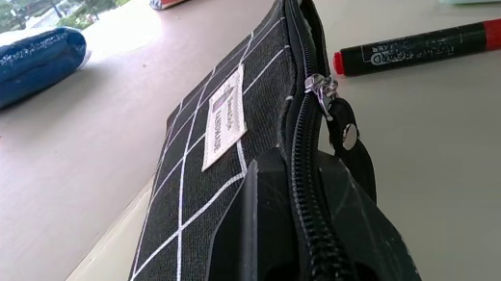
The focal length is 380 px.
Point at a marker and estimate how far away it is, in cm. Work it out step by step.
Pixel: (483, 37)
Opposite edges: (435, 30), (441, 59)
Size in pixels = sqrt((441 - 435)**2 + (59 - 30)**2) = 30 px
Actual size ~ 1.8 cm
Distance = focal length * actual size / size in pixels = 380 * 1.8 / 30 = 22.8 cm
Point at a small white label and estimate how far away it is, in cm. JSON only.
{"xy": [225, 128], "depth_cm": 15.9}
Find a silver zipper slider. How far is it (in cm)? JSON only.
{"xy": [322, 86], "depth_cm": 10.7}
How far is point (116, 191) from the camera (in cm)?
23.6
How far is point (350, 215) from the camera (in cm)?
6.9
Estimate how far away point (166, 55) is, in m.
0.409
